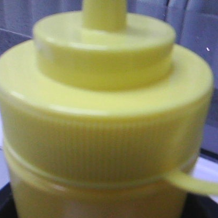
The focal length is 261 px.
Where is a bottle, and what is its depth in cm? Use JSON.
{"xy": [104, 132], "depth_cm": 5.6}
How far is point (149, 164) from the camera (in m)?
0.06
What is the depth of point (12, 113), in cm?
6.3
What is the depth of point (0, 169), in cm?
23.3
